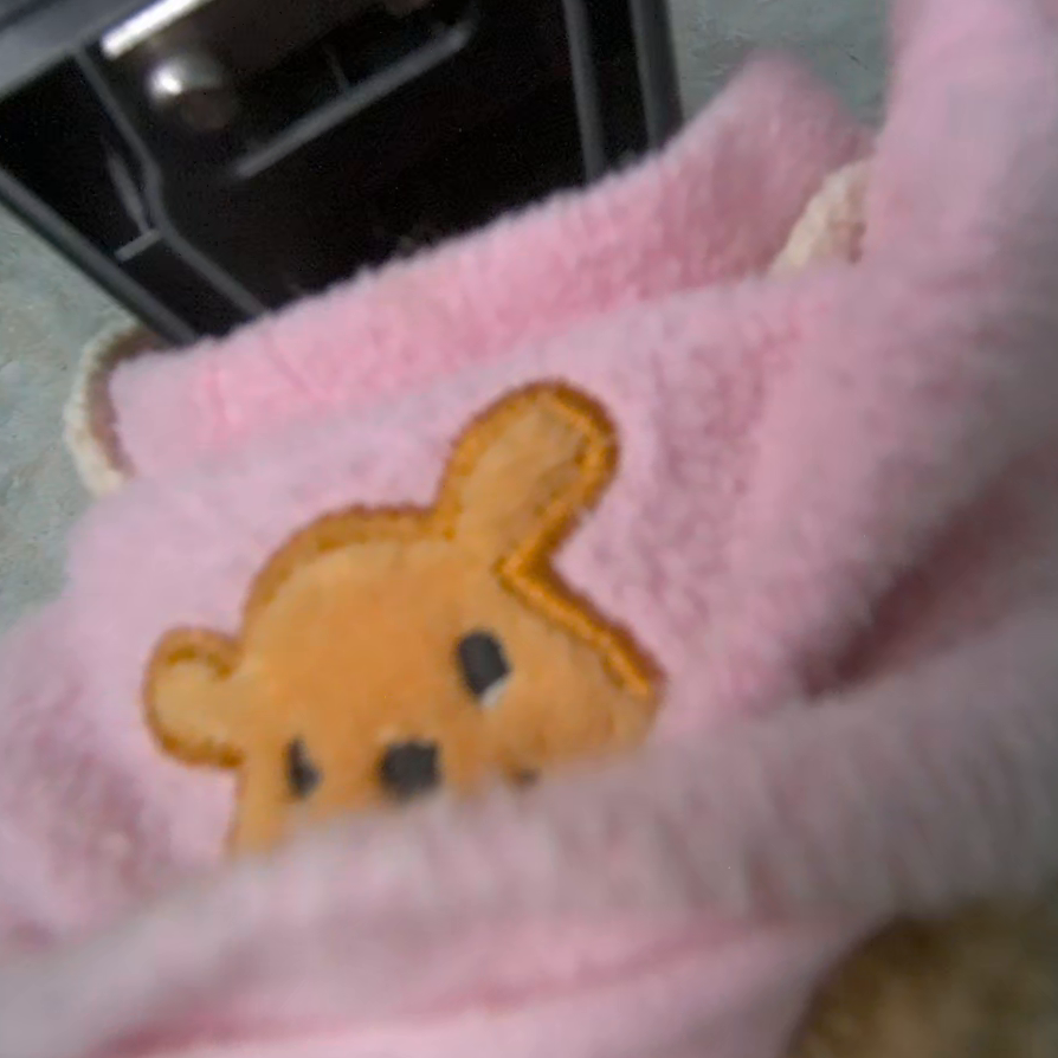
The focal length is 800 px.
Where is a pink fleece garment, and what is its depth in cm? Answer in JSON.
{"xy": [488, 988], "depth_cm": 4.3}
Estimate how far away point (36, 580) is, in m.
0.262
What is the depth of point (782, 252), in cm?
5.6
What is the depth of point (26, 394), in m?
0.313
